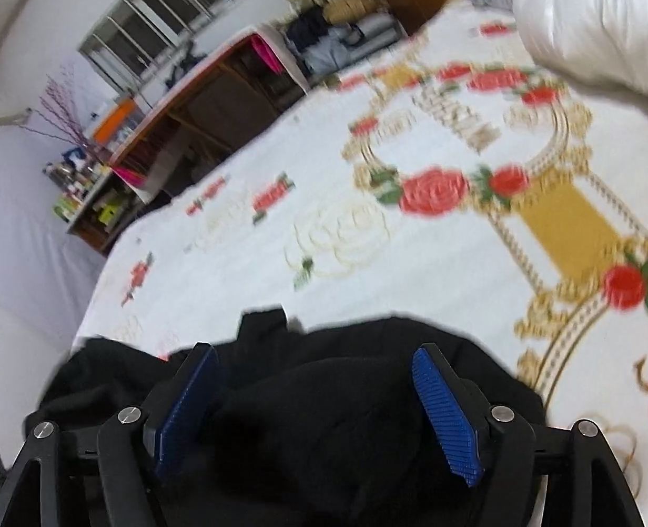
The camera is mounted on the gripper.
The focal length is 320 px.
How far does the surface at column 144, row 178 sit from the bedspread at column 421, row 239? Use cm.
That's roughly 123.5 cm.
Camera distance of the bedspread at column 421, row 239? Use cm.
It's about 35.9 cm away.
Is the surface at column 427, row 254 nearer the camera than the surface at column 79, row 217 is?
yes
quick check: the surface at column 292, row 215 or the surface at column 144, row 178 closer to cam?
the surface at column 292, row 215
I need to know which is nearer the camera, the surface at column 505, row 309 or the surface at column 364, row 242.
The surface at column 505, row 309 sits closer.
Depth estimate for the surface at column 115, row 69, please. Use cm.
I'd say 135.0 cm.
